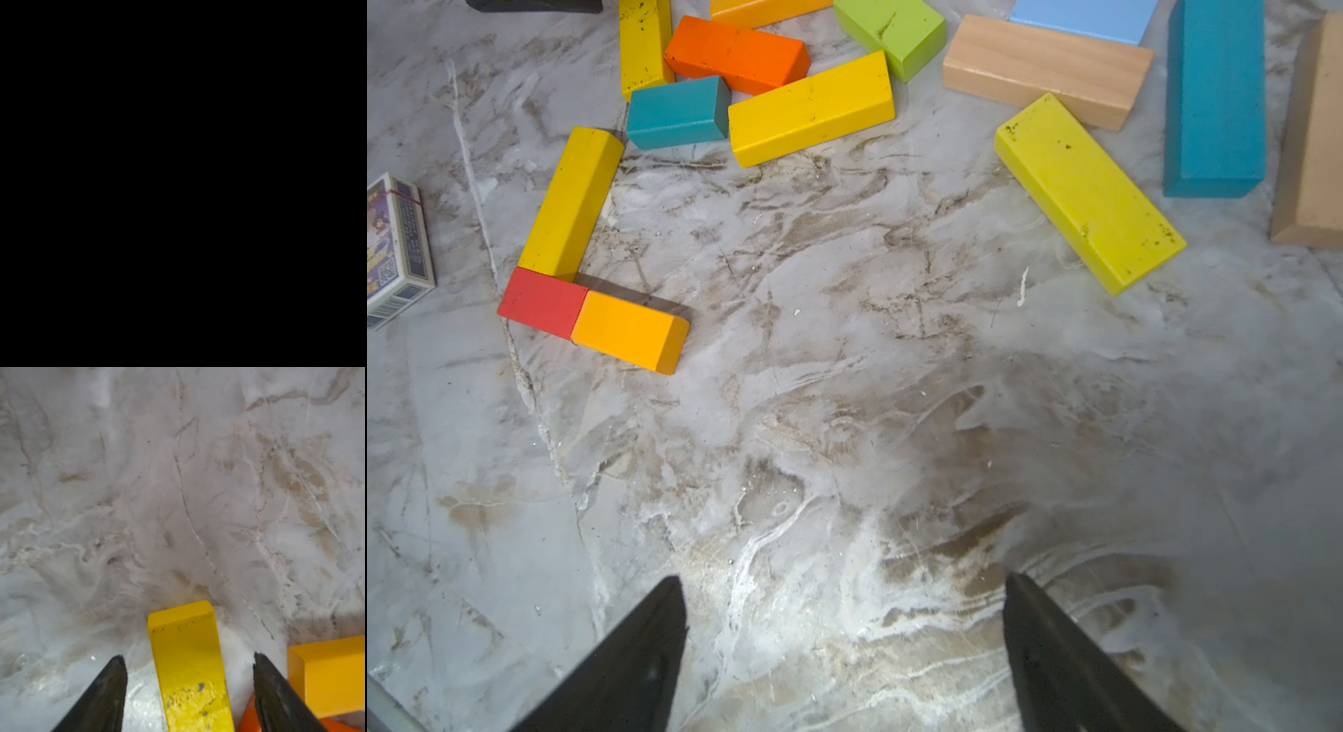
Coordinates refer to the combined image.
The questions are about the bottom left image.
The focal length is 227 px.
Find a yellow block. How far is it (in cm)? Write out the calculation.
Pixel: (186, 636)
Endpoints: (158, 677), (223, 665)
Apparent span = √((223 - 158)² + (677 - 665)²) = 66 px
Physical span ≈ 3.0 cm
Depth = focal length × physical span / apparent span = 227 × 3.0 / 66 = 10.3 cm
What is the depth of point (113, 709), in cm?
7.9
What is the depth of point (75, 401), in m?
0.102
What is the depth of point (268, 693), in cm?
7.5
